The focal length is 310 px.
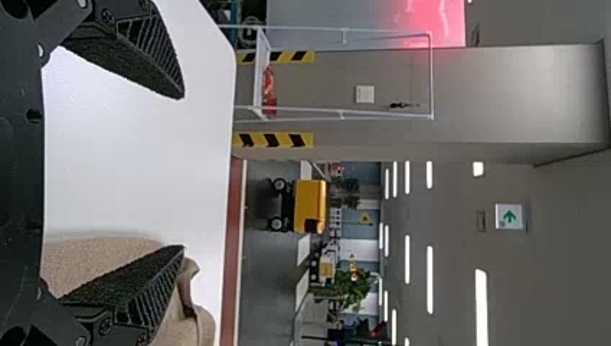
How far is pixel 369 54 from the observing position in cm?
225.5

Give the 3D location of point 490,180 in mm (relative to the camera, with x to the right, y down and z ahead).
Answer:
(2172, 108, 3640)

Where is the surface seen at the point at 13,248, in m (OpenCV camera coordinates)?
(-0.090, 0.024, 0.095)

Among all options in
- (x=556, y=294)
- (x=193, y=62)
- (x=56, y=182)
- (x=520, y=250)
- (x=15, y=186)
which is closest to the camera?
(x=15, y=186)

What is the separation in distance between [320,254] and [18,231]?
9651 mm

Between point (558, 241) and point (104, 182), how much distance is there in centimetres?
307.5

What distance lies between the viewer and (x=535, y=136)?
79.04 inches

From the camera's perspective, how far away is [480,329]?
12.171 ft

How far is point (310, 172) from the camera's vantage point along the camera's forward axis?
27.059ft

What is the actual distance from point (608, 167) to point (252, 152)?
8.027 ft

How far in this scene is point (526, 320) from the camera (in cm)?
281.6

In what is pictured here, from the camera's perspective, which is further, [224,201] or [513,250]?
[513,250]

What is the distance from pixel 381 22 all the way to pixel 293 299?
5.315 m

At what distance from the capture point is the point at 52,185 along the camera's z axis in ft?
0.923

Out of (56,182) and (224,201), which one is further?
(224,201)

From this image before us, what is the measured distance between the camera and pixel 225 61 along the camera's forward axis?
66.1cm

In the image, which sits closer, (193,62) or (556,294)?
(193,62)

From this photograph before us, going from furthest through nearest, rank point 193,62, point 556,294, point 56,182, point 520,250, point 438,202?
point 438,202 > point 520,250 > point 556,294 > point 193,62 > point 56,182

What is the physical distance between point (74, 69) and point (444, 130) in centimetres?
215.4

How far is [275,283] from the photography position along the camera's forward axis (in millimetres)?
4659

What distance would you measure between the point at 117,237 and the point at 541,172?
3.222 metres

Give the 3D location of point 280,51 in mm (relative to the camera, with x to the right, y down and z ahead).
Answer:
(-191, -910, 2350)

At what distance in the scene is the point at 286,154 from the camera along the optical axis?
8.615 feet
